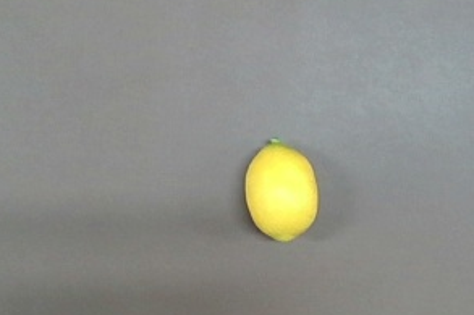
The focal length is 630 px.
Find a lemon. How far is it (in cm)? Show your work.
Pixel: (280, 186)
Endpoints: (251, 161), (311, 222)
Size in the image = √((311 − 251)² + (222 − 161)²) = 86 px
Actual size ≈ 7.6 cm
Depth = focal length × actual size ÷ size in the image = 630 × 7.6 ÷ 86 = 55.7 cm
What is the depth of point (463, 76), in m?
0.57
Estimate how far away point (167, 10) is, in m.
0.58
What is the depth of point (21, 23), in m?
0.58
